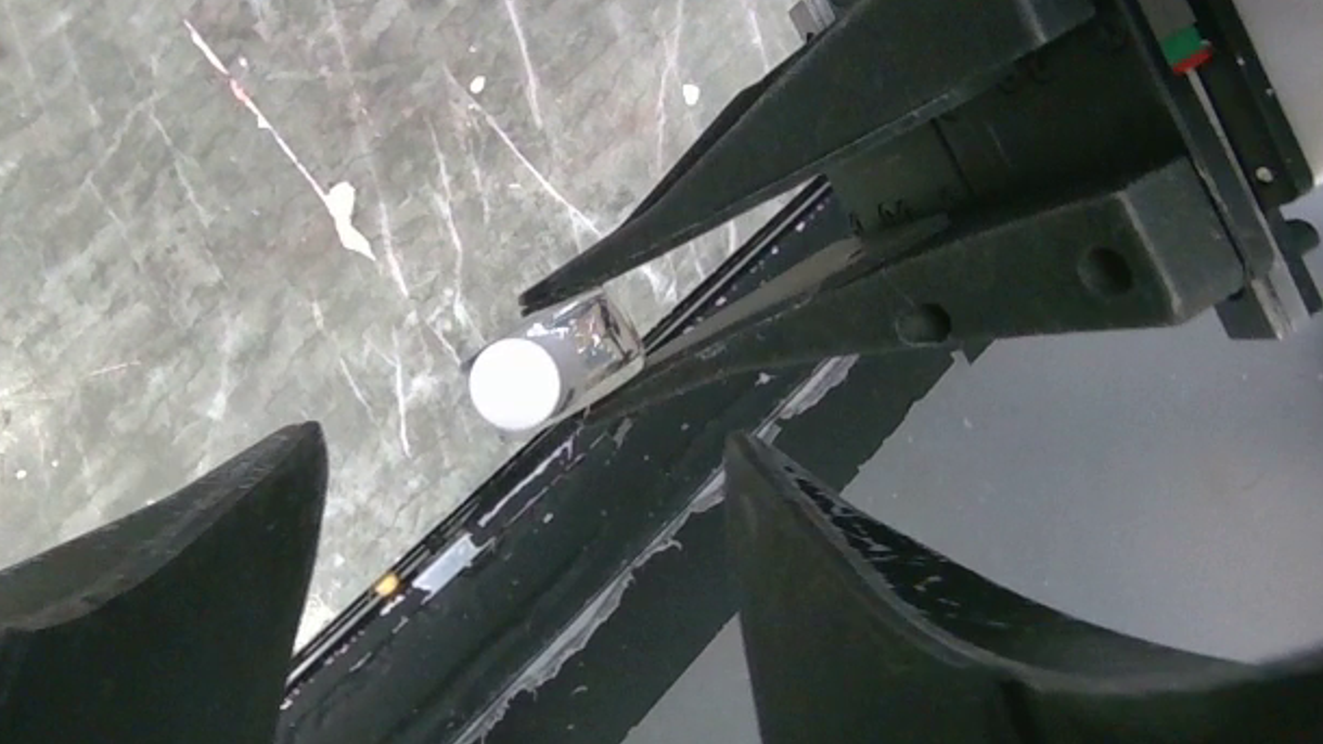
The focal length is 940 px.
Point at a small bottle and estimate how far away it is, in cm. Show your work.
Location: (569, 354)
Opposite edges: (523, 322), (582, 406)
Size in the image = √((582 − 523)² + (406 − 322)²) = 103 px
Real size ≈ 1.9 cm
Distance = focal length × real size ÷ size in the image = 940 × 1.9 ÷ 103 = 17.3 cm
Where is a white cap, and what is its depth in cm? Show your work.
Location: (517, 387)
Opposite edges: (483, 351), (549, 417)
Size in the image = √((549 − 483)² + (417 − 351)²) = 93 px
Real size ≈ 1.5 cm
Distance = focal length × real size ÷ size in the image = 940 × 1.5 ÷ 93 = 15.2 cm
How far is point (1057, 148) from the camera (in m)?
0.141
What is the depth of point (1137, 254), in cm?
12.8
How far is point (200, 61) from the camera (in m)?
0.361
